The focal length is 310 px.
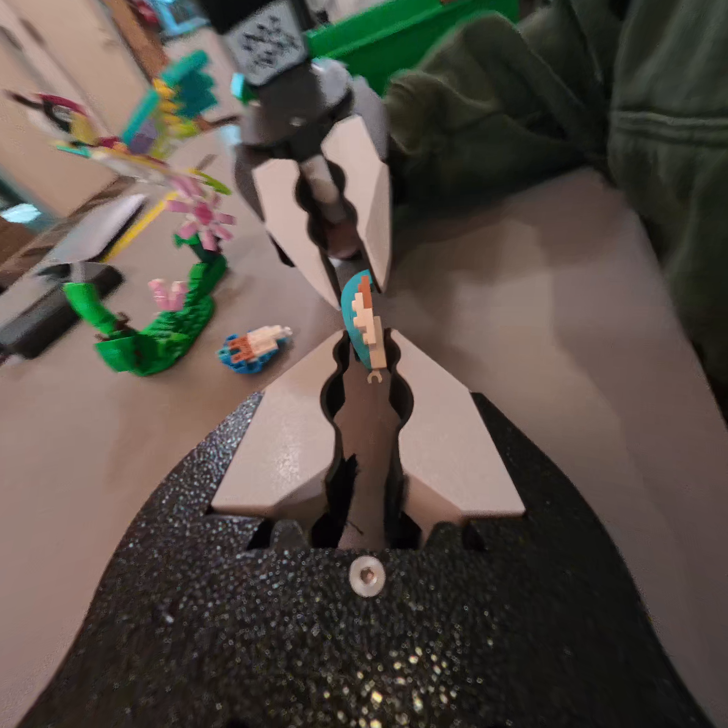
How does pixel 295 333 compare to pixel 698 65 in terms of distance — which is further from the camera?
pixel 295 333

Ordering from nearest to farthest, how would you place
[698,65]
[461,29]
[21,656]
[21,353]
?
[698,65] < [21,656] < [461,29] < [21,353]

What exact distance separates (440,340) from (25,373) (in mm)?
401

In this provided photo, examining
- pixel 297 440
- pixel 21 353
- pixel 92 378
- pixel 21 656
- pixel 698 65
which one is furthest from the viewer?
pixel 21 353

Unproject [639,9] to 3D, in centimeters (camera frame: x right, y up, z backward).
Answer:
(13.7, 17.6, -15.2)

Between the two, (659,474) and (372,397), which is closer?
(659,474)

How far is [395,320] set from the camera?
0.218 meters

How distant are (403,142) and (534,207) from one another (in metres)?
0.117

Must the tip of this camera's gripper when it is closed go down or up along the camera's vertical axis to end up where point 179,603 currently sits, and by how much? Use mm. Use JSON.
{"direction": "down", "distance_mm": 52}

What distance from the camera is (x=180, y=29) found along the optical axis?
3.161 m

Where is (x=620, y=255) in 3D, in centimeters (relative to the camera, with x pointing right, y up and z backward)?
(16.6, 7.0, -19.8)

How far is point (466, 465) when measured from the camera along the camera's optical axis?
2.85 inches

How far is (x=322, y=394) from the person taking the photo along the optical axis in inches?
3.72

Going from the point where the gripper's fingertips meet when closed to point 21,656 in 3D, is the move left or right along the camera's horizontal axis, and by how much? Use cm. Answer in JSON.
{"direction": "left", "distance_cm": 17.0}

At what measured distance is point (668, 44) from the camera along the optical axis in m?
0.140

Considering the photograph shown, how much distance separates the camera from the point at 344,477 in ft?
0.531

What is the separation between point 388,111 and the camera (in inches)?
8.64

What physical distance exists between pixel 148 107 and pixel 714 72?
29.9 centimetres

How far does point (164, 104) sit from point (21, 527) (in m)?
0.294

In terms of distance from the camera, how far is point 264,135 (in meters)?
0.175

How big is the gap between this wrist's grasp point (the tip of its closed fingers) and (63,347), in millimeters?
350

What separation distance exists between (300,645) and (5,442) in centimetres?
35.5

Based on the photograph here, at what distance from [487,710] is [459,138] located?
0.289 meters

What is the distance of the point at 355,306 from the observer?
13.1 centimetres

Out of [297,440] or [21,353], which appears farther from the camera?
[21,353]

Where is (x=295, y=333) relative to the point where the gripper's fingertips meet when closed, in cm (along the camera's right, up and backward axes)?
(-5.3, 0.9, -8.5)

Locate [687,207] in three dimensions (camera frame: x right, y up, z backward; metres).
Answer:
(0.162, 0.078, -0.152)
